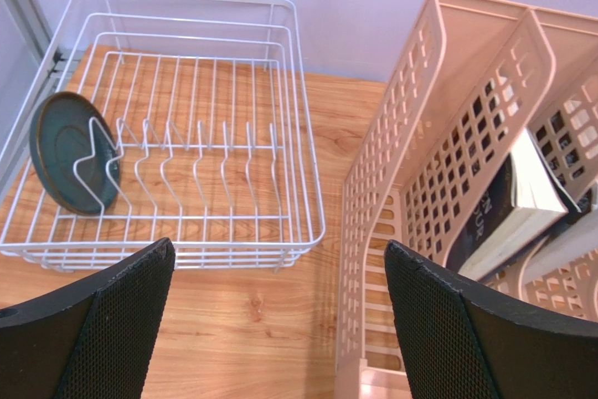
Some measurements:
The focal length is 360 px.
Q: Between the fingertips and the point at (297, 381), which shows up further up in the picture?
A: The fingertips
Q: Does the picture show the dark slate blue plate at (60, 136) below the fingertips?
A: No
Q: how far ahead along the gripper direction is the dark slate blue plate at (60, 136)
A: 21.8 centimeters
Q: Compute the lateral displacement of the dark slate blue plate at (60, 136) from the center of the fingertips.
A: Left 23.9 centimeters
